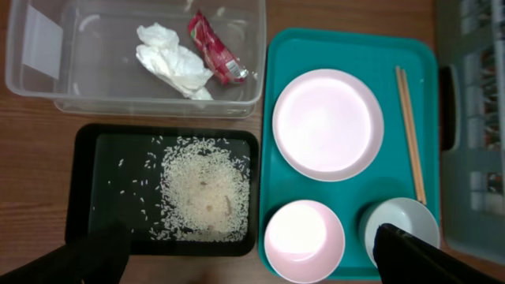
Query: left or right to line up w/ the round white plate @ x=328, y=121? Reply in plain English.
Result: To center on the round white plate @ x=328, y=121, the arm must translate right.
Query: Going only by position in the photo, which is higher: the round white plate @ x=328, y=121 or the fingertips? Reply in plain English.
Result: In the photo, the round white plate @ x=328, y=121 appears higher than the fingertips.
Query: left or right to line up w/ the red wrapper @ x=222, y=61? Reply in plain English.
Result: To center on the red wrapper @ x=222, y=61, the arm must translate left.
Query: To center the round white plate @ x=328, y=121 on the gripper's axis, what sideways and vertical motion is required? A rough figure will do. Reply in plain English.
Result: In gripper coordinates, pointing the fingers straight at the round white plate @ x=328, y=121 calls for a shift of 13cm to the right and 9cm down.
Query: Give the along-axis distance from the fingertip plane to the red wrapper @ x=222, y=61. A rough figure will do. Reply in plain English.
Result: Moving straight along its axis, the tool tip reaches the level of the red wrapper @ x=222, y=61 after 36cm.
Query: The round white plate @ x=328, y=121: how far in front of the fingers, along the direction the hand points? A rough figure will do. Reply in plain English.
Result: Counting only the direction the gripper points, the round white plate @ x=328, y=121 is ahead of the jaw tips by 34cm.
